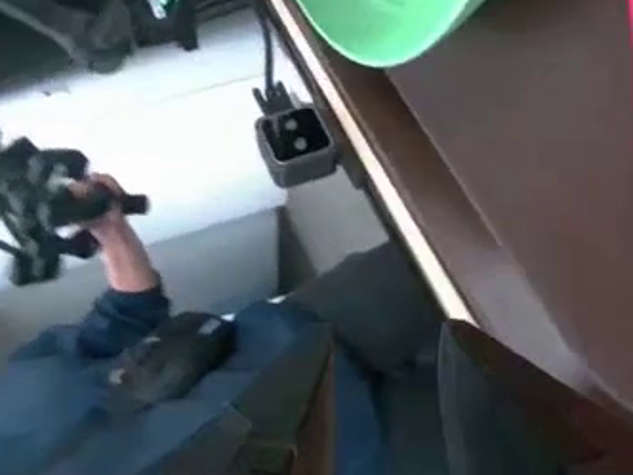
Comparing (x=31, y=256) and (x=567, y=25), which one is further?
(x=31, y=256)

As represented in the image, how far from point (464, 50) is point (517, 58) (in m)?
0.036

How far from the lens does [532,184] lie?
0.248 m

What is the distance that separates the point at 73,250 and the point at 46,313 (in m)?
3.051

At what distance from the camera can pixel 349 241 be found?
9.469 feet

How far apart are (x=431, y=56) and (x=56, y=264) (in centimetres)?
60.1

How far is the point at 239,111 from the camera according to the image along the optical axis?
3.151m

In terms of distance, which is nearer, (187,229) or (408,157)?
(408,157)

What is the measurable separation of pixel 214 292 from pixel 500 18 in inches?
155.89

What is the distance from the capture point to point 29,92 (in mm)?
2780

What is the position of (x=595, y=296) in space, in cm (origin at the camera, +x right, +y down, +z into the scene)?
(10.6, 2.2, 23.2)

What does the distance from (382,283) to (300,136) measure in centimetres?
58.5

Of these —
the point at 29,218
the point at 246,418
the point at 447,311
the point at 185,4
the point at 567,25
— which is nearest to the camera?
the point at 246,418

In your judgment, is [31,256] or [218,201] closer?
[31,256]

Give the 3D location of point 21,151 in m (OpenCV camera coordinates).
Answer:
(-0.353, -0.103, 0.738)

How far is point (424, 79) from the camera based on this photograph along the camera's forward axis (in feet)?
0.981

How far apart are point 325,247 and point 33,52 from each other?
1.649 metres

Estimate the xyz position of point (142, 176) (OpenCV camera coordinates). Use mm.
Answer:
(-905, -316, 3204)

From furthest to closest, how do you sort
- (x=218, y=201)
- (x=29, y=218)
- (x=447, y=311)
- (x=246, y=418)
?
(x=218, y=201) > (x=29, y=218) > (x=447, y=311) > (x=246, y=418)

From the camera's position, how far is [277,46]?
489 millimetres

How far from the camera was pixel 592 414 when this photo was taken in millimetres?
68

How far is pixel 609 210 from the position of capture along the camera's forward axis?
8.32 inches

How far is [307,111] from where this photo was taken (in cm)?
43.3
